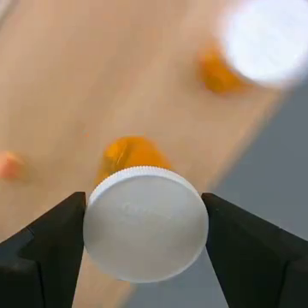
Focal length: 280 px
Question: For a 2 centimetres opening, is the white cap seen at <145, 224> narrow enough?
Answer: No

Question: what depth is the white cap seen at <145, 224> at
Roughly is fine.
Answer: 9 centimetres

